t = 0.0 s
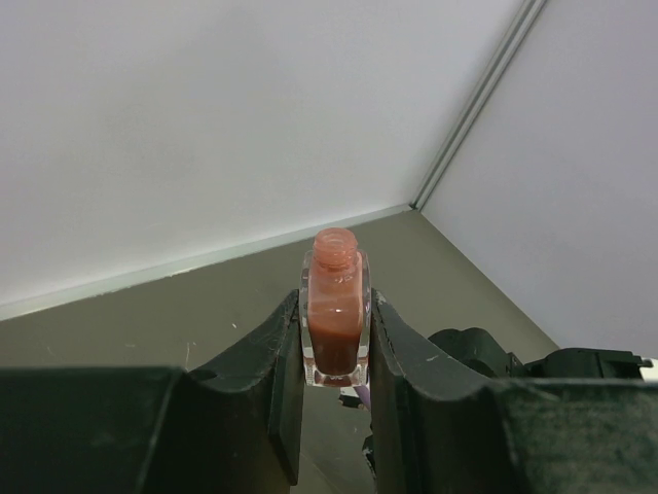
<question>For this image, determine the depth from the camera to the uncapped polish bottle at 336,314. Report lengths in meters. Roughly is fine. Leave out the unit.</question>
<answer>0.11</answer>
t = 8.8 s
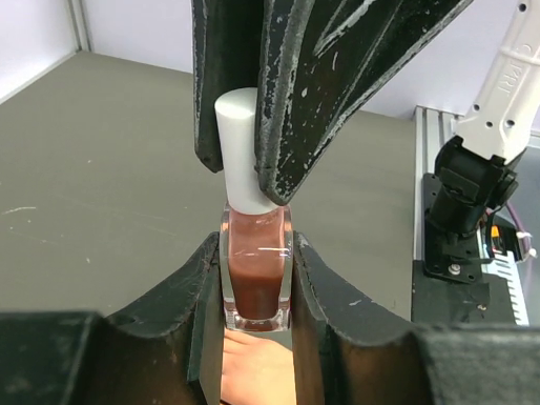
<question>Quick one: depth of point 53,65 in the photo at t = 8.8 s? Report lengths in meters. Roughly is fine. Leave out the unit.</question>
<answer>0.81</answer>
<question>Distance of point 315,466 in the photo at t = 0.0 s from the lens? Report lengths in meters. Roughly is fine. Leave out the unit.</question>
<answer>0.48</answer>
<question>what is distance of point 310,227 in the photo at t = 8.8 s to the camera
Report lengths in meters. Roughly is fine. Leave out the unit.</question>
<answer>0.55</answer>
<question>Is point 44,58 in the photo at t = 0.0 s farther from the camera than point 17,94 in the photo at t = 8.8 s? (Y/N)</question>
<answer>N</answer>
